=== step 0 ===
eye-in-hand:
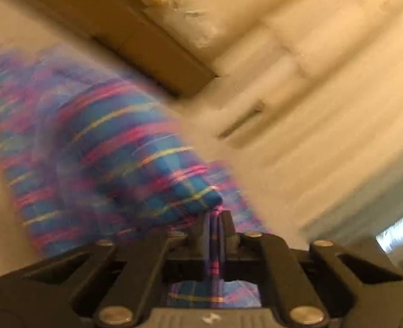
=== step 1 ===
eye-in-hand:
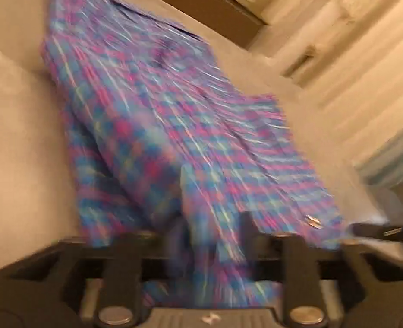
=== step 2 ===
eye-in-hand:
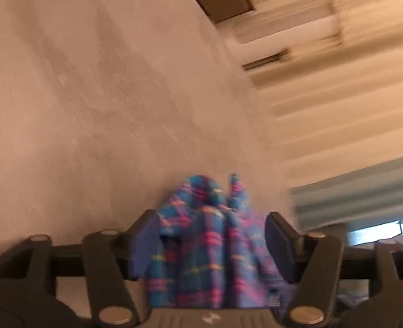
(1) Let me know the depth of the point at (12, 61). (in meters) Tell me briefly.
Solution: Estimated at 0.11 m.
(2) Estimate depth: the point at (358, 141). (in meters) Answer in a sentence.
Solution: The point at (358, 141) sits about 1.66 m away.
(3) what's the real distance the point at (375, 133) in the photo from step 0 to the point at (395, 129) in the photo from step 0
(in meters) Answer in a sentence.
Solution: It comes to 0.13 m.
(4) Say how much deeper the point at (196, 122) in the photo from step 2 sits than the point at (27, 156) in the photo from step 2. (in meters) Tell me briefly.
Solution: 0.16 m.
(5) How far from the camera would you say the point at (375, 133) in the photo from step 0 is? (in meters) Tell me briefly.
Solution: Depth: 1.76 m.
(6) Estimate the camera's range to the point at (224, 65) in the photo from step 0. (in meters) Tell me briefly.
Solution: Somewhere near 2.00 m.
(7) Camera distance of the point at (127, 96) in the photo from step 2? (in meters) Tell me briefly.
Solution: About 0.19 m from the camera.
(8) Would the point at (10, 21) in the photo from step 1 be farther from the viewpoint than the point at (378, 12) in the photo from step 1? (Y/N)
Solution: N
